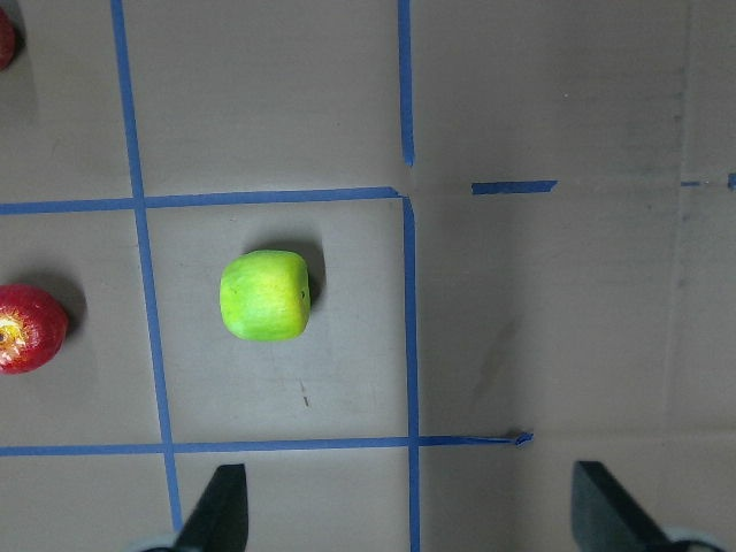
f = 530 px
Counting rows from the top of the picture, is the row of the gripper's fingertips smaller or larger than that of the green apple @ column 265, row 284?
The row number is larger for the gripper's fingertips.

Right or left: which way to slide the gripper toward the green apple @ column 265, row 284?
I'm going with left.

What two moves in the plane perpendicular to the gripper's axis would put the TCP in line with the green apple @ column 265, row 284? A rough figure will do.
Move 4 in left and 1 in up.

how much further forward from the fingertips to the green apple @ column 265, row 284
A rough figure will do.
Still 10 in.

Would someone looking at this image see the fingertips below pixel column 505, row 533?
No.

